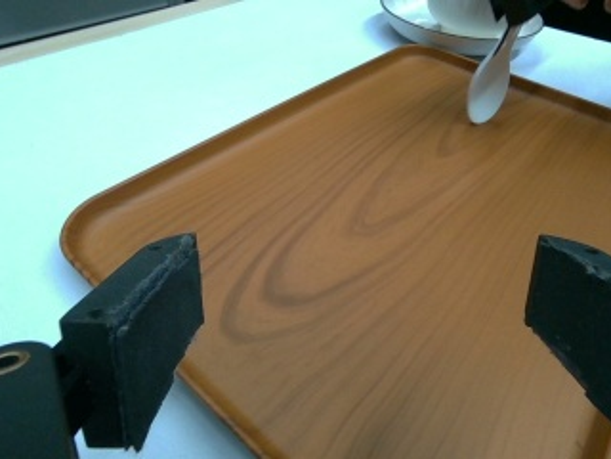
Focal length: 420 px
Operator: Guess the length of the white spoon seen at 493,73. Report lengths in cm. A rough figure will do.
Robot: 6 centimetres
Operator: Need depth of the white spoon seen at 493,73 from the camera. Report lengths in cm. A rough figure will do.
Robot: 32 centimetres
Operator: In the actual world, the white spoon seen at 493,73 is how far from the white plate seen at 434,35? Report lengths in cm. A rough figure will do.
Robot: 13 centimetres
